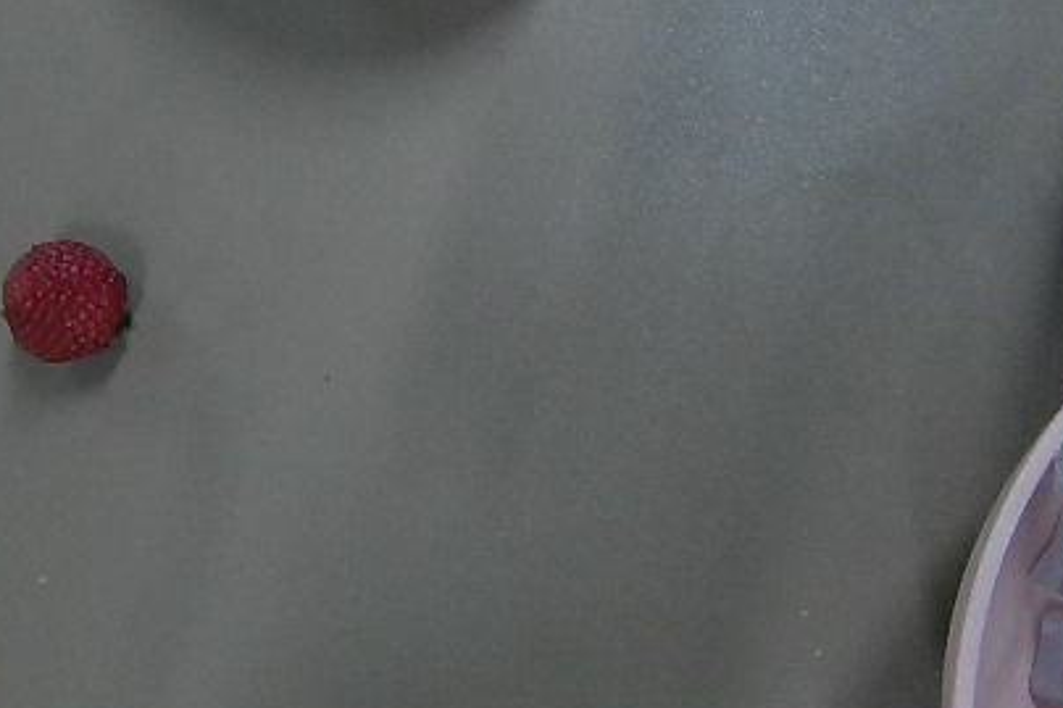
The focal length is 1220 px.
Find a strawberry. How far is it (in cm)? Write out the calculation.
Position in the image: (67, 293)
Edge pixels: (65, 240), (65, 359)
Size in pixels = 359 - 240 = 119 px
True size ≈ 3.1 cm
Depth = focal length · true size / size in pixels = 1220 · 3.1 / 119 = 31.8 cm
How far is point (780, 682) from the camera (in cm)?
30.9
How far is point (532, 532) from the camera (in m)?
0.319
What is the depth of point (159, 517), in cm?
32.5
